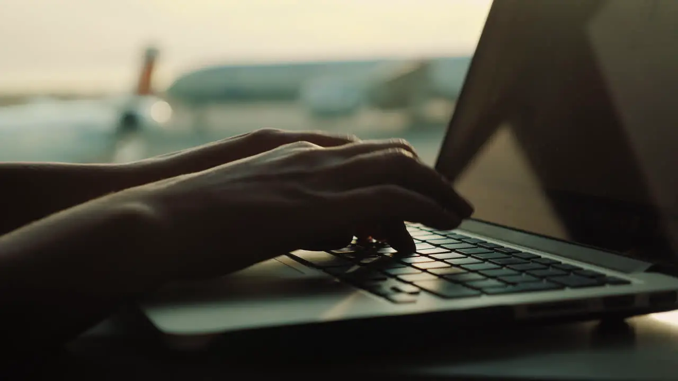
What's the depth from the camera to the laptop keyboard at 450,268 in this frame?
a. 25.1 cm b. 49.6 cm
b.
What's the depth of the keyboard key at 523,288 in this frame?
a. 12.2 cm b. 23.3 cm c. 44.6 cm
c.
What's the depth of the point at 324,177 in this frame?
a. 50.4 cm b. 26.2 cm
a.
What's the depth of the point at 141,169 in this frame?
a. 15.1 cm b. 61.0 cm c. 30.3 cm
b.
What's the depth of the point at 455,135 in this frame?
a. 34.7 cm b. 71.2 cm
b.
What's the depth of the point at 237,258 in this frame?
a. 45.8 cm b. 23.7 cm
a.
